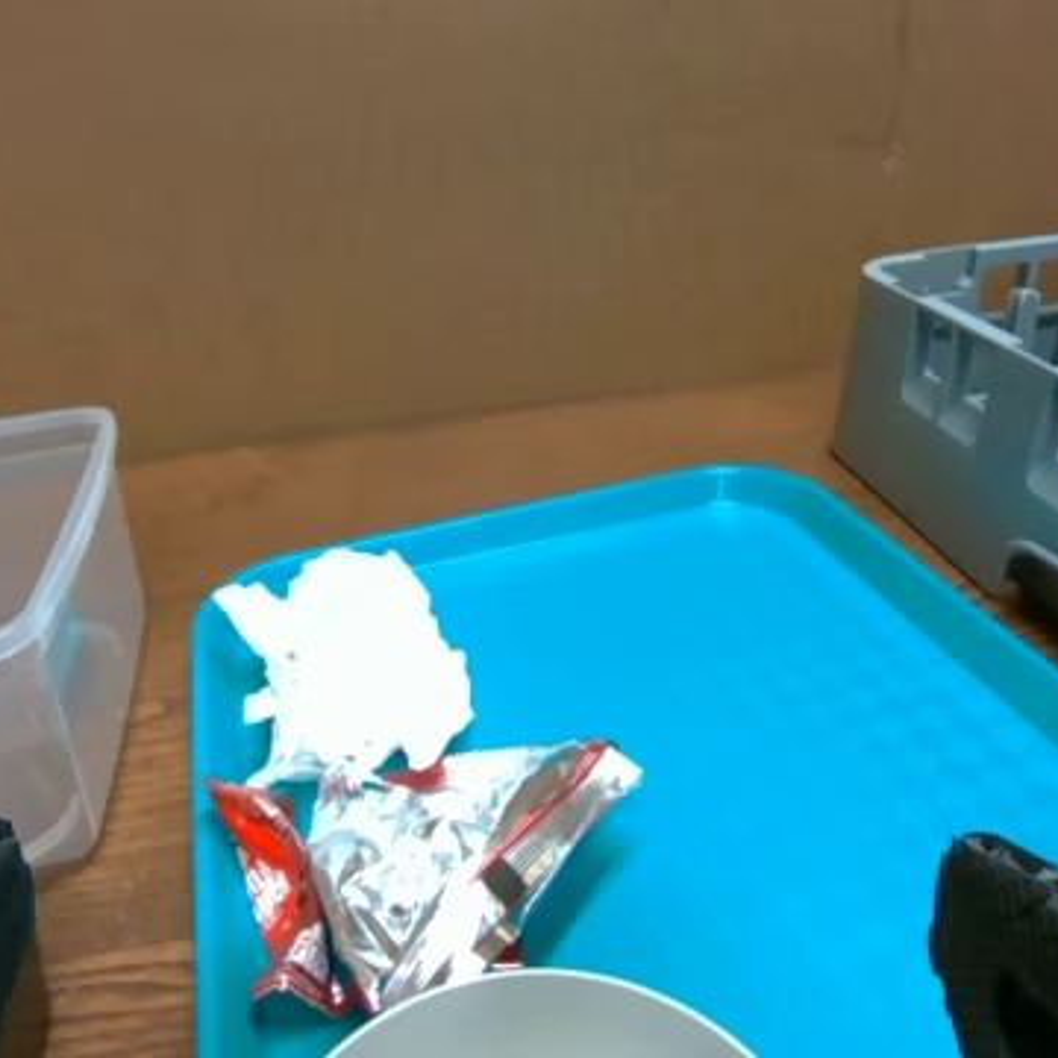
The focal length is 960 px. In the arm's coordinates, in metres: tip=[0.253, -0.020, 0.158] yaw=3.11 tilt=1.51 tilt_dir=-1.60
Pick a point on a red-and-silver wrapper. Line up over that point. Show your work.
Red-and-silver wrapper: at (439, 841)
Spot straight below the gripper: below the picture
Error right in the picture ≈ -0.023 m
Error up in the picture ≈ 0.130 m
Picture right, in the arm's axes = (cos(yaw), sin(yaw)) = (cos(3.11), sin(3.11)) = (-1.000, 0.032)
Picture up, in the arm's axes = (-sin(yaw), cos(yaw)) = (-0.032, -1.000)
Move = error right × picture right + error up × picture up = -0.023 × (-1.000, 0.032) + 0.130 × (-0.032, -1.000) = (0.019, -0.131) m
Goal = tip + move = (0.253, -0.020) + (0.019, -0.131) = (0.272, -0.151) m
Length of the move = √(0.019² + (-0.131)²) = 0.132 m
Lined up already (within 0.02 m)? 0.132 ≥ 0.02, so no
